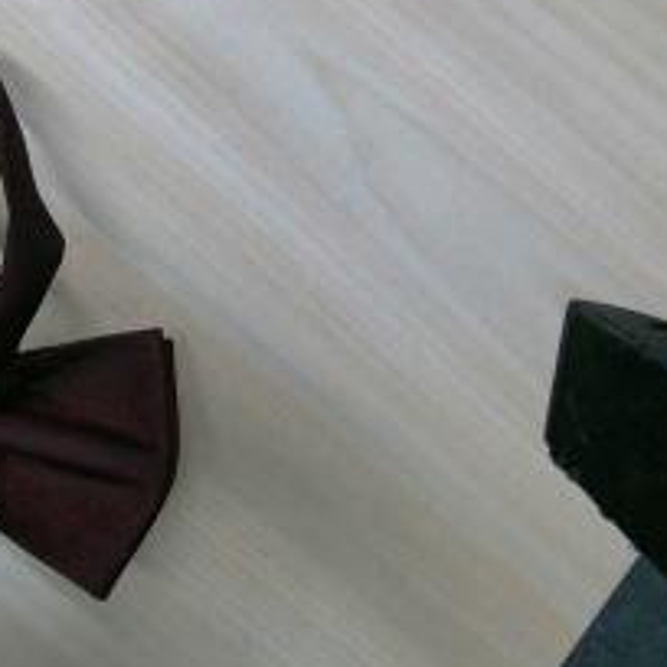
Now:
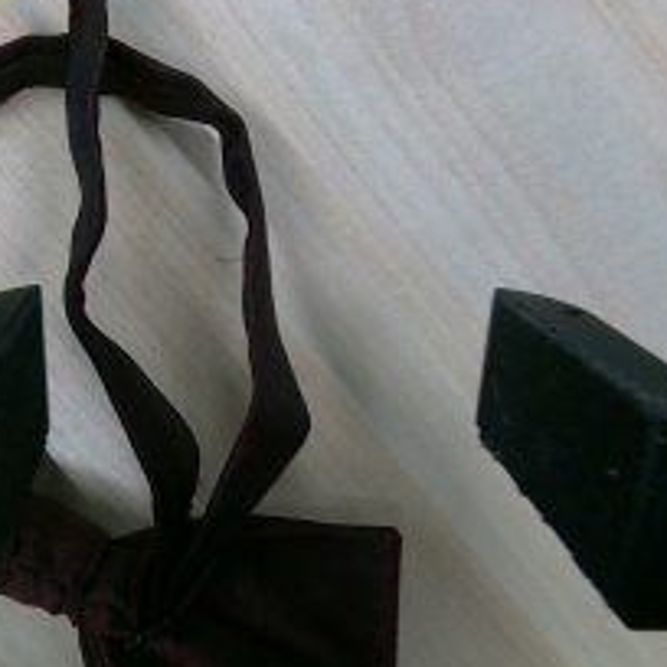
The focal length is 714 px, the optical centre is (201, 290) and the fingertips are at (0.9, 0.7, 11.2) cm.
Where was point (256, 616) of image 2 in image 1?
[64, 407]
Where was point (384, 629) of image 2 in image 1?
[161, 397]
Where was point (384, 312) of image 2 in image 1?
[129, 184]
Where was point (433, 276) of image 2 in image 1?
[159, 152]
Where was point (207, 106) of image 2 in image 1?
out of view
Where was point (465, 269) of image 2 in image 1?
[182, 144]
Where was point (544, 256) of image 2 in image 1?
[234, 126]
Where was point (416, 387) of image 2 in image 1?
[162, 233]
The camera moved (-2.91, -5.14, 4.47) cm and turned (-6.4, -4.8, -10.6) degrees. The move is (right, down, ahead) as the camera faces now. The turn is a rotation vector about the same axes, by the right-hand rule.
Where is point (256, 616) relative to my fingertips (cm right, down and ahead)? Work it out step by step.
Same point in image 1: (64, 407)
Lens distortion: small
Without the rotation = (64, 407) rotated by (6.4, 4.8, 10.6) degrees = (115, 305)
Parallax in y = 305 − 616 = -311 px
Pixels from centre = 305 − 290 = 15 px
Depth = (focal length × move down − pixels from centre × move ahead) / parallax = (714 × (-5.14) − 15 × 4.47) / (-311) = (-3669.96 − 67.05) / (-311) = -3737.01 / (-311) = 12.0 cm
Right of the camera = (x − centre x) × depth / focal length = (256 − 201) × 12.0 / 714 = 0.9 cm
Down from the camera = (y − centre y) × depth / focal length = (616 − 290) × 12.0 / 714 = 5.5 cm
From the fingertips = (right, down, depth) − fingertips = (0.9, 5.5, 12.0) − (0.9, 0.7, 11.2) = (0.0, 4.8, 0.8) cm
Would closing now pinch that exact spot? no
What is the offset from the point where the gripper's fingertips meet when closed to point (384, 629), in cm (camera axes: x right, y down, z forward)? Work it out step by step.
Same point in image 1: (161, 397)
Lens distortion: small
Without the rotation = (161, 397) rotated by (6.4, 4.8, 10.6) degrees = (209, 313)
Parallax in y = 313 − 629 = -316 px
Pixels from centre = 313 − 290 = 23 px
Depth = (focal length × move down − pixels from centre × move ahead) / parallax = (714 × (-5.14) − 23 × 4.47) / (-316) = (-3669.96 − 102.81) / (-316) = -3772.77 / (-316) = 11.9 cm
Right of the camera = (x − centre x) × depth / focal length = (384 − 201) × 11.9 / 714 = 3.1 cm
Down from the camera = (y − centre y) × depth / focal length = (629 − 290) × 11.9 / 714 = 5.6 cm
From the fingertips = (right, down, depth) − fingertips = (3.1, 5.6, 11.9) − (0.9, 0.7, 11.2) = (2.2, 4.9, 0.7) cm
Would closing now pinch that exact spot? no
